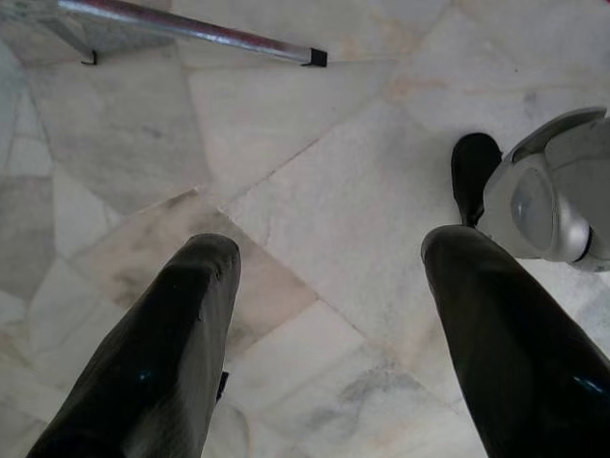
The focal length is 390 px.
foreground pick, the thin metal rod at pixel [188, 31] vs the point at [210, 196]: the thin metal rod at pixel [188, 31]
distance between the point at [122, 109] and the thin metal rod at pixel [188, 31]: 12.1 inches
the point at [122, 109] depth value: 26.6 inches
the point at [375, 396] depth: 27.8 inches
